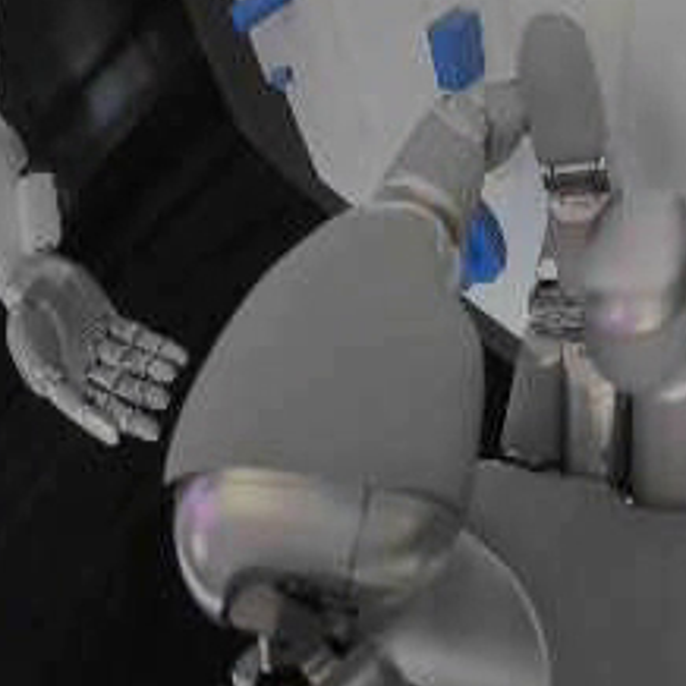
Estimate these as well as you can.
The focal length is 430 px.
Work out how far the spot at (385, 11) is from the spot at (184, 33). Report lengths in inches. Roughly 47.9 in
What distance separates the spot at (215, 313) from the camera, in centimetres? Roughly 108.0 cm
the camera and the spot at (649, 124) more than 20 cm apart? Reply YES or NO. NO
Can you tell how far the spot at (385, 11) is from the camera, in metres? Roughly 0.185 m
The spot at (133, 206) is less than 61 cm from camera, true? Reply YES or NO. NO
